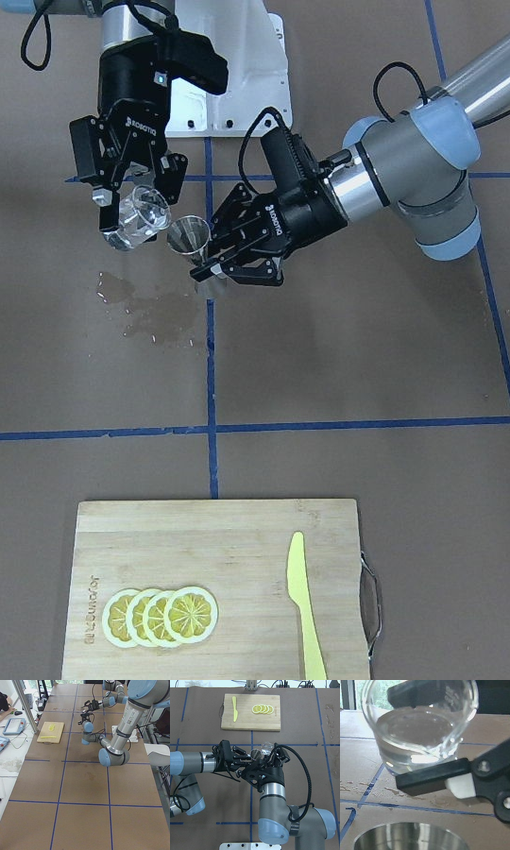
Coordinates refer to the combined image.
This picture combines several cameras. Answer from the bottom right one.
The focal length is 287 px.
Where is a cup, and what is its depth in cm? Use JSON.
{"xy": [418, 722], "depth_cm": 13.9}
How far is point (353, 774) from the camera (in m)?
0.693
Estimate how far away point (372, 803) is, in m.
0.571
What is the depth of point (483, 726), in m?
1.041
